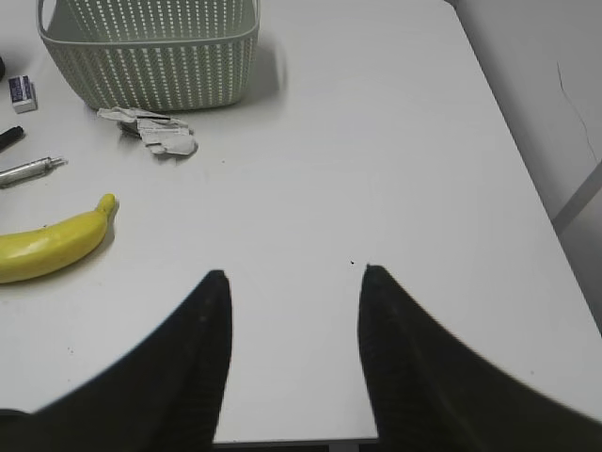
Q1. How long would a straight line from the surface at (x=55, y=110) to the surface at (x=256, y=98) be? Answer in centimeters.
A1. 20.7

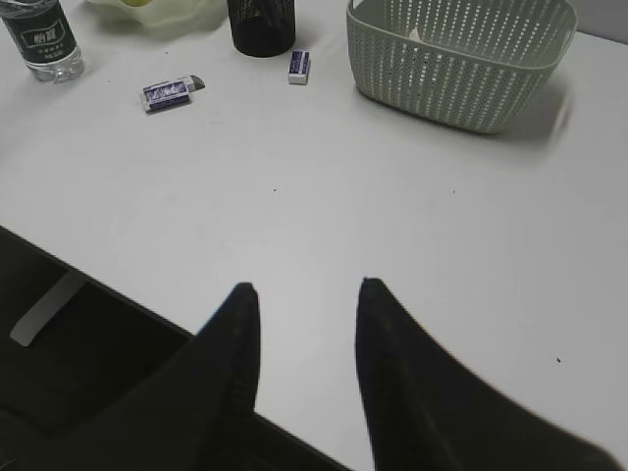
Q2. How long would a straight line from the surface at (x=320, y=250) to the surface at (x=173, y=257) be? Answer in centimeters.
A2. 12.1

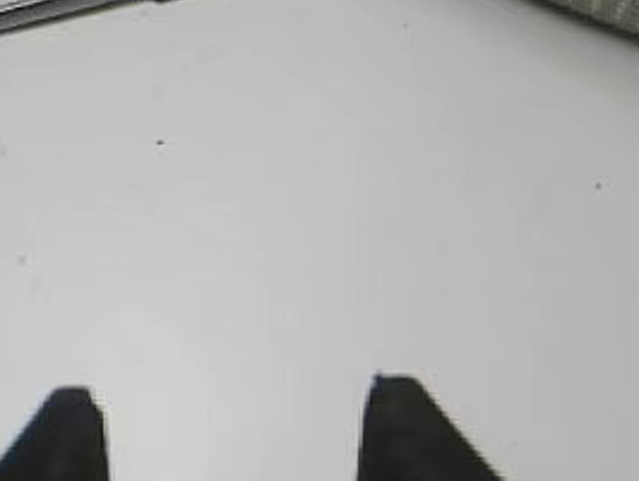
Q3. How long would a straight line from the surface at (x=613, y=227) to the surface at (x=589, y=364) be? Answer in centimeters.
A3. 6.1

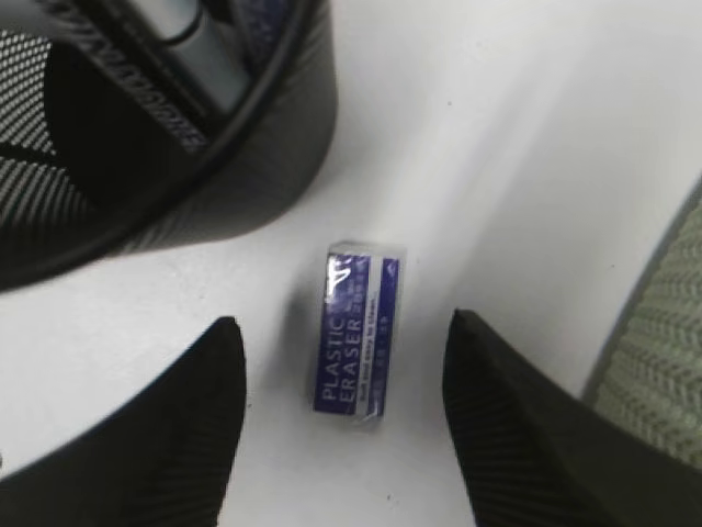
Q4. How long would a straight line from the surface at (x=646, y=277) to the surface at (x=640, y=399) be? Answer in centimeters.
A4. 3.2

